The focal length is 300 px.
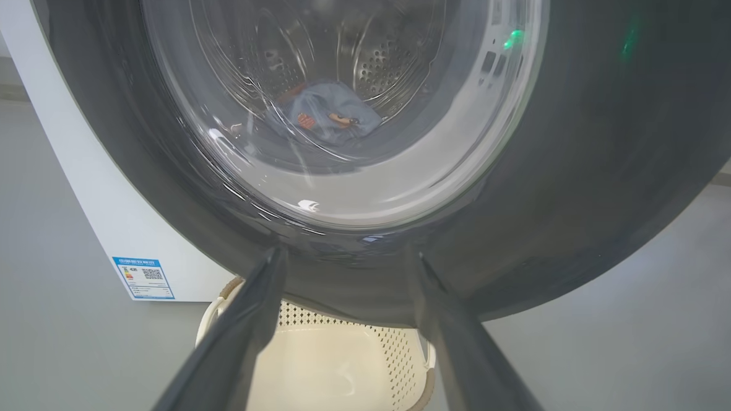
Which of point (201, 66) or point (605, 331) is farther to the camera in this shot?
point (605, 331)

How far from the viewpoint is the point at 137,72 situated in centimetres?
27.7

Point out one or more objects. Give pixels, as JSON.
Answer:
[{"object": "door", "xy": [608, 168]}]

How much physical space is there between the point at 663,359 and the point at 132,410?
955 millimetres

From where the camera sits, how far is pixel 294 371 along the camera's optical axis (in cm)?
46.3

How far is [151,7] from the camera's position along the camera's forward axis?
0.26 metres

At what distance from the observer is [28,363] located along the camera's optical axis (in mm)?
376

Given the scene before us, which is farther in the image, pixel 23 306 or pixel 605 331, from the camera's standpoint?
pixel 605 331

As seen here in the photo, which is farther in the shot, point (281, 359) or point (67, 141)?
point (281, 359)

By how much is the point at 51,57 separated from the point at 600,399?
88.1 cm

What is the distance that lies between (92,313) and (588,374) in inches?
33.88

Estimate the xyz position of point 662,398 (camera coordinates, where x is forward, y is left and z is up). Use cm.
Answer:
(54.5, -54.7, -35.7)

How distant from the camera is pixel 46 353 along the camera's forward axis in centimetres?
39.3

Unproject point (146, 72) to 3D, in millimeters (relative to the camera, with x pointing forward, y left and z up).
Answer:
(282, 214, 130)

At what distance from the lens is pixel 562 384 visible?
21.08 inches

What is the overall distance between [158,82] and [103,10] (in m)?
0.07

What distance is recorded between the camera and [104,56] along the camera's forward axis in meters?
0.26

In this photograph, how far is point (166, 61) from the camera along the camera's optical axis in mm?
290
